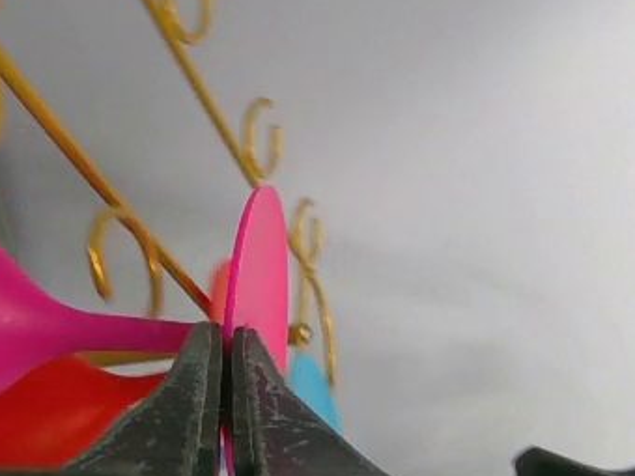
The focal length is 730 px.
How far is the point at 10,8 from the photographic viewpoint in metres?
0.69

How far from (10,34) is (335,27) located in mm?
322

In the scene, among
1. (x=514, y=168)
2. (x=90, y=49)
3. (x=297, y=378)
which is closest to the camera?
(x=297, y=378)

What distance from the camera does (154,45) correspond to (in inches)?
26.41

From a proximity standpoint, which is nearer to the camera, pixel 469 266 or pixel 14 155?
pixel 469 266

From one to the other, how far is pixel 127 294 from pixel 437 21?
0.38m

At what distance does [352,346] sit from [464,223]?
14.8 centimetres

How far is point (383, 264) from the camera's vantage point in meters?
0.66

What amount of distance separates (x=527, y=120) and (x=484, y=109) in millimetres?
36

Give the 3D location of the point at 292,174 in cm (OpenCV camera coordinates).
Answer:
(-2.4, -5.7, 66.1)

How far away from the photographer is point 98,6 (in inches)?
26.64

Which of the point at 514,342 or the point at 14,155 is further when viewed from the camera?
the point at 14,155

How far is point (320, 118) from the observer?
0.65m

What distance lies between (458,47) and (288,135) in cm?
16.0

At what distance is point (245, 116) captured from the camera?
0.66m

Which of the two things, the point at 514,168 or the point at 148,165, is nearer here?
the point at 514,168

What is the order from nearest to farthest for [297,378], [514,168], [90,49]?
[297,378] < [514,168] < [90,49]

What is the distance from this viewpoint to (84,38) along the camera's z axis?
68.2 cm

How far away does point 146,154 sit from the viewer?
2.242ft

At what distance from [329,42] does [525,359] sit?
0.32m

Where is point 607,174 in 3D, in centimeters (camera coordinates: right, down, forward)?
(23.6, -5.2, 62.6)

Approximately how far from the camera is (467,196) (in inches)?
25.25

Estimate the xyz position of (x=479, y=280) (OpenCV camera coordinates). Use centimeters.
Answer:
(13.8, 3.7, 65.0)
